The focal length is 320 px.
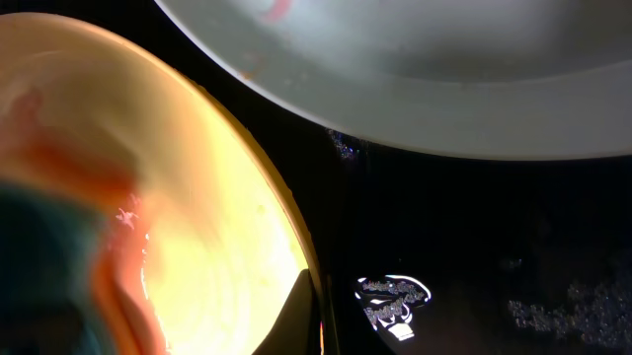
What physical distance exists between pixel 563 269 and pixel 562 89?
48mm

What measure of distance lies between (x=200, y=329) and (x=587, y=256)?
13.5cm

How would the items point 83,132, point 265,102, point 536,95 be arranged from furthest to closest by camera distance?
1. point 83,132
2. point 265,102
3. point 536,95

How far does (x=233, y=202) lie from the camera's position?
11.3 cm

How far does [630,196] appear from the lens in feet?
0.250

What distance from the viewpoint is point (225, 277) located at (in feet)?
0.402

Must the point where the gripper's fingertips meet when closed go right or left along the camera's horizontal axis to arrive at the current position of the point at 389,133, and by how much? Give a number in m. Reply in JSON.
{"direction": "right", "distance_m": 0.019}

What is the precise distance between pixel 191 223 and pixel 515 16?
0.393 ft

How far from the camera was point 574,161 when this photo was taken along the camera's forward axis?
0.077 meters

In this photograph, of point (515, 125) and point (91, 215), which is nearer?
point (515, 125)

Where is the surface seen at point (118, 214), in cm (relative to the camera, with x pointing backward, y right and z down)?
(-13.6, -8.3, 1.6)

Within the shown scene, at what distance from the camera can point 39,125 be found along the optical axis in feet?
0.435

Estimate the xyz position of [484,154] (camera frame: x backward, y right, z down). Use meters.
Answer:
(-0.077, 0.042, -0.005)

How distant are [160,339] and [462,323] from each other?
0.124m

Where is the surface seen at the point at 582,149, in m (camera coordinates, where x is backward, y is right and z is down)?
(-0.074, 0.062, -0.006)

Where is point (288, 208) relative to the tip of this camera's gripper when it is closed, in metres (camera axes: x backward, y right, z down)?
(-0.009, -0.008, -0.024)

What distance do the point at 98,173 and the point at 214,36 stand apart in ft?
0.281

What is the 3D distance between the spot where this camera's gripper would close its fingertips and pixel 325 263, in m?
0.014

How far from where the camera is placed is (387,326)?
10.6 centimetres

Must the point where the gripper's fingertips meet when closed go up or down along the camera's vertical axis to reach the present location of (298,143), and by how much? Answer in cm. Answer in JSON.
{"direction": "up", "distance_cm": 4.5}

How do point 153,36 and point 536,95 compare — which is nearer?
point 536,95

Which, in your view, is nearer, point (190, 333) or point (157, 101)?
point (157, 101)

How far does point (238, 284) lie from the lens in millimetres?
121

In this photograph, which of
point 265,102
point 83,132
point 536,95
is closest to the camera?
point 536,95

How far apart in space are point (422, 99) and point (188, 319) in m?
0.125

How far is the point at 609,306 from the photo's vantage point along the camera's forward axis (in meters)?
0.084

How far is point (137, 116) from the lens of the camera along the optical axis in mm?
117
